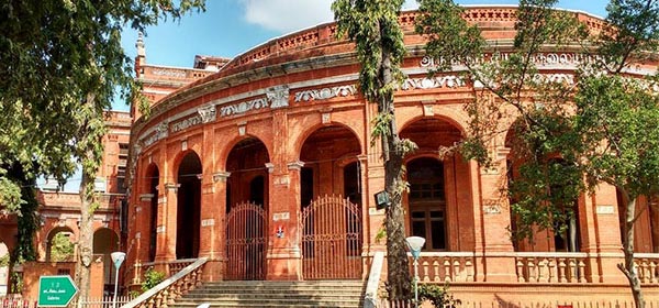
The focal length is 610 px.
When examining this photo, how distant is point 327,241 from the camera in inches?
655

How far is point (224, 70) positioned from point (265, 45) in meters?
1.65

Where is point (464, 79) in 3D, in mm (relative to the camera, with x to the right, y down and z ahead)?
(2798, -1542, 12641)

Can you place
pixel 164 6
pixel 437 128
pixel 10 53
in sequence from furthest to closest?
pixel 437 128
pixel 164 6
pixel 10 53

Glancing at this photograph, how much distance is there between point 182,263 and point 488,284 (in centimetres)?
967

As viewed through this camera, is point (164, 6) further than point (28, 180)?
No

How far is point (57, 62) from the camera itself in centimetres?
788

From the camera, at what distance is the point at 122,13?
29.7 feet

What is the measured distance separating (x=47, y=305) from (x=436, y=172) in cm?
1228

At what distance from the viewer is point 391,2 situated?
11.8 meters

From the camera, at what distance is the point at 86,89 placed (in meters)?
8.74

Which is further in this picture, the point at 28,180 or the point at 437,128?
the point at 28,180

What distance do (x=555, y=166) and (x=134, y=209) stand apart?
18.3 metres

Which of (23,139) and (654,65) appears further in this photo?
(654,65)

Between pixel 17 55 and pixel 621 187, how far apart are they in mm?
9176

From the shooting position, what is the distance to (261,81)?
1847 centimetres

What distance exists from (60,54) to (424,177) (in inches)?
532

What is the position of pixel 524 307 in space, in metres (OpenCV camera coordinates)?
(4.67, 3.67, 14.55)

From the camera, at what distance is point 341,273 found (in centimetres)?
1662

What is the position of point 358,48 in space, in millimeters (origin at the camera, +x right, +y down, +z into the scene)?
(575, -2073, 12016)

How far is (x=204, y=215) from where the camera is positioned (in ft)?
62.0

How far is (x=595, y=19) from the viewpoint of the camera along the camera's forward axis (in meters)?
18.6

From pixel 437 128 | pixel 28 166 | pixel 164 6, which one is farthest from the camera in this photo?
pixel 28 166
